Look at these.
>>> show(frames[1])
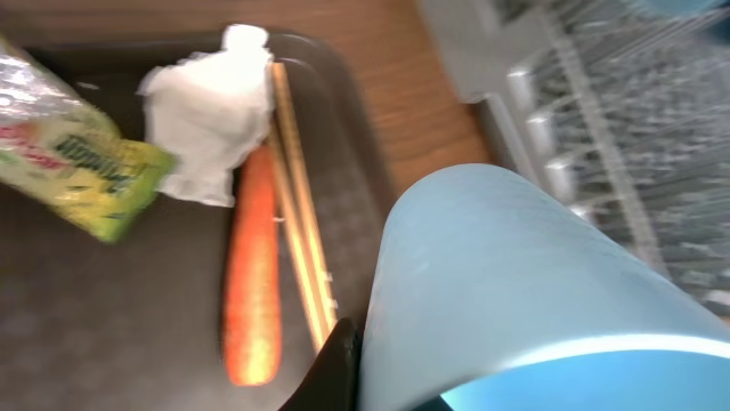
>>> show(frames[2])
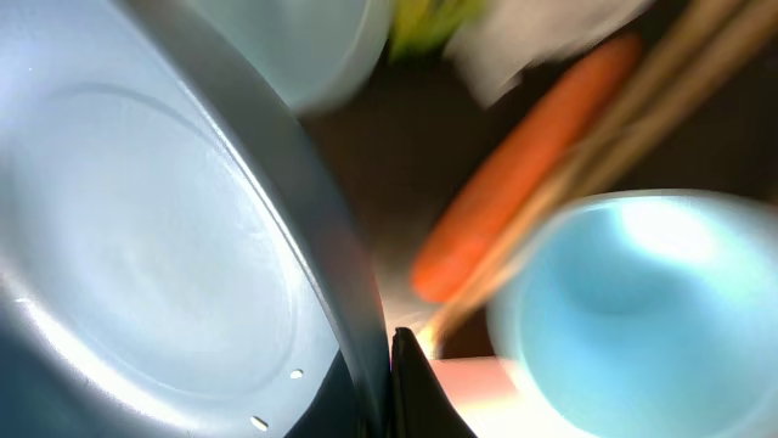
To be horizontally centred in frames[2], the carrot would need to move left.
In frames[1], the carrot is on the left.
